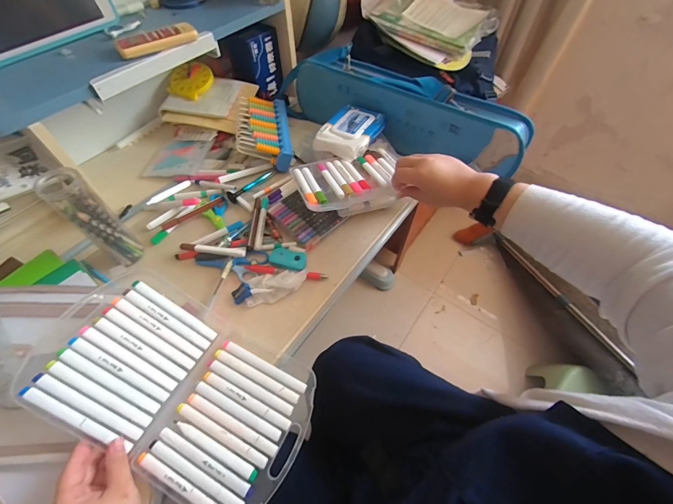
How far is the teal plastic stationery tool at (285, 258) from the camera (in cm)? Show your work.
Opposite edges: (269, 254), (306, 263)
Actual size across the view ≈ 6.7 cm
Size in the image = √((306 - 269)² + (263 - 254)²) = 38 px
Focal length ≈ 310 px
Depth = focal length × actual size / size in the image = 310 × 6.7 / 38 = 54.7 cm
